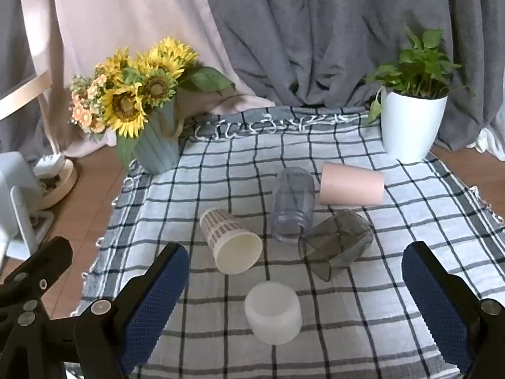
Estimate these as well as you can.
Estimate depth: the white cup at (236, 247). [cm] 38.4
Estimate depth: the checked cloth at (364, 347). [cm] 30.4
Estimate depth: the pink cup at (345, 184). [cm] 47.4
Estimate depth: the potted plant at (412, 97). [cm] 50.7
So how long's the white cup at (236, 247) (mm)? 98
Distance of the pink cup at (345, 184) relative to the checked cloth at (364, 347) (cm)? 25.5
